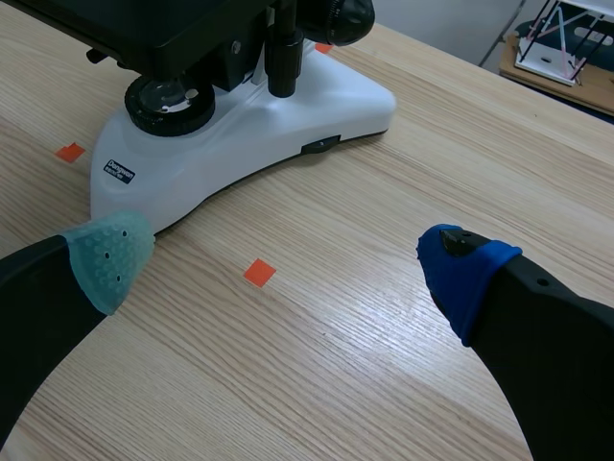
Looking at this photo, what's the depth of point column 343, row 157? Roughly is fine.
38cm.

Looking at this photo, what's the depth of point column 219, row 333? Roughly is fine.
28cm.

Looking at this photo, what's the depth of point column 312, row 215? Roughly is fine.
34cm.

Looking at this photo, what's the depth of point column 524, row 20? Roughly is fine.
127cm.

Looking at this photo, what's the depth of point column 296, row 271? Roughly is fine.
31cm.

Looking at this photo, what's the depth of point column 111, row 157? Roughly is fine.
28cm.

